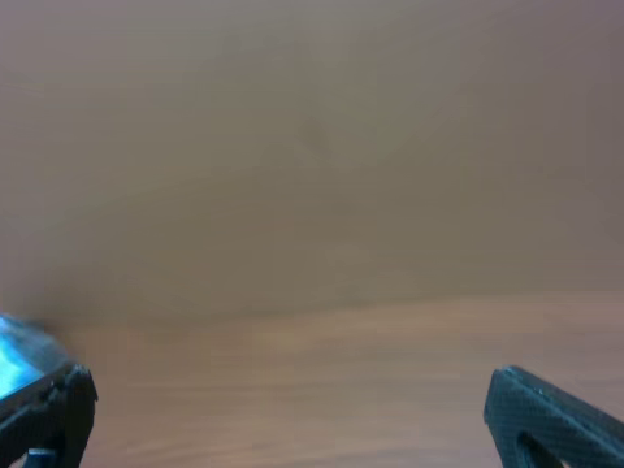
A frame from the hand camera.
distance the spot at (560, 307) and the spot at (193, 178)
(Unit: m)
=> 0.554 m
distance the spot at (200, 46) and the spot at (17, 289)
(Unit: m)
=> 0.643 m
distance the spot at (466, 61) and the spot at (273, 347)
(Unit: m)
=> 0.486 m
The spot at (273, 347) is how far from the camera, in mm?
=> 675 mm
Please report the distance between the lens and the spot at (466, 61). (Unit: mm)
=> 495 mm
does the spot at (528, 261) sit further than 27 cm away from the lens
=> Yes
